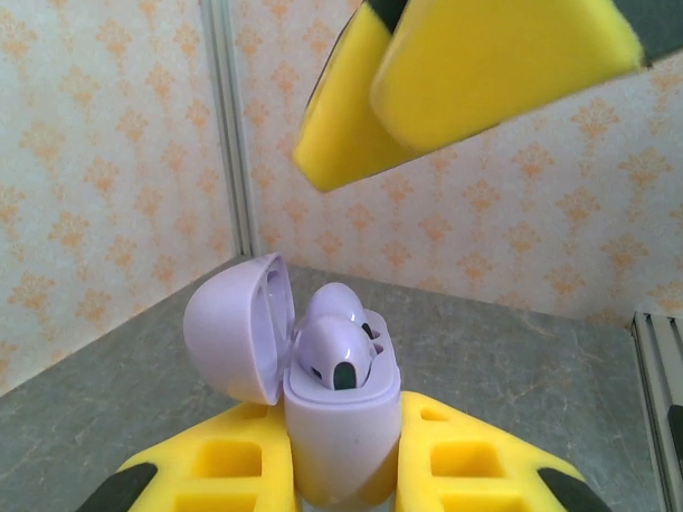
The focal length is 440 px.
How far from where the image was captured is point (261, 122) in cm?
83.7

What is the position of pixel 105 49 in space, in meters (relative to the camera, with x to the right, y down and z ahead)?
(-0.340, -0.298, 0.627)

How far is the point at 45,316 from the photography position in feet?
1.99

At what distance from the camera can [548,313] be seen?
28.53 inches

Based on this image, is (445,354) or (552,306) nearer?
(445,354)

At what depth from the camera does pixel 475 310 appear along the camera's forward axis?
2.250 ft

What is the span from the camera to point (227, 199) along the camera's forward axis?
2.963 feet

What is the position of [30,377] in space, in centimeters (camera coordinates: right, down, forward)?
(-42.8, 16.7, 59.9)

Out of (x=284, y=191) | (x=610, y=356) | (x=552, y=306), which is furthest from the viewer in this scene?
(x=284, y=191)

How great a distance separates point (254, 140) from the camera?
0.86 m

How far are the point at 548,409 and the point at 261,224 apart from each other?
0.64 meters

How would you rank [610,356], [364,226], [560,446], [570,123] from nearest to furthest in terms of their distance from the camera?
[560,446] < [610,356] < [570,123] < [364,226]

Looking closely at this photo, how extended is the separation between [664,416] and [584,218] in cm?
28.7

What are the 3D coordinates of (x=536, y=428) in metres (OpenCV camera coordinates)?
(0.207, 0.184, 0.466)

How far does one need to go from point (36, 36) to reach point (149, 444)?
20.27 inches

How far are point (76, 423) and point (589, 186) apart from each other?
0.73m

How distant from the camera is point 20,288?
1.878 ft

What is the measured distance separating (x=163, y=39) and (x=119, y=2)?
86 millimetres

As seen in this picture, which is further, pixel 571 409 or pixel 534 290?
pixel 534 290

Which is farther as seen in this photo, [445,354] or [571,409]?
[445,354]

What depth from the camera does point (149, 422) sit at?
49.3 cm

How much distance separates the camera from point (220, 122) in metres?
0.84
